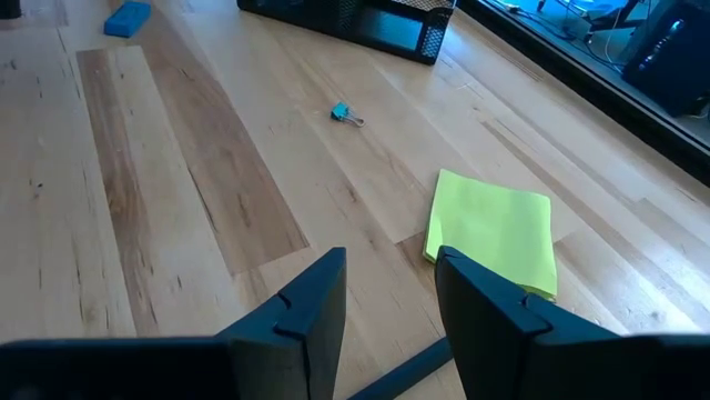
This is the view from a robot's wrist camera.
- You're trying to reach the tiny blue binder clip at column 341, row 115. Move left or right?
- Left.
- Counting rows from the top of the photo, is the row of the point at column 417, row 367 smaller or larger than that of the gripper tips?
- Larger.
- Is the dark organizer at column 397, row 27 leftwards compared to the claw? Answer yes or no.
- No.
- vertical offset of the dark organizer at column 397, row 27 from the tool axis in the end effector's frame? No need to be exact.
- Up 9 centimetres.
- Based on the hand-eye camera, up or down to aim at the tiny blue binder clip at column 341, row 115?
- Up.
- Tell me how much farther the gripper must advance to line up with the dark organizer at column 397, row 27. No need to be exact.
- 32 centimetres.
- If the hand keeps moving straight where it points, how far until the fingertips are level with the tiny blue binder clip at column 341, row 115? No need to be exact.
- 18 centimetres.
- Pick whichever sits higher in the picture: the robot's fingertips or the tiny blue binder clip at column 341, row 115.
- The tiny blue binder clip at column 341, row 115.
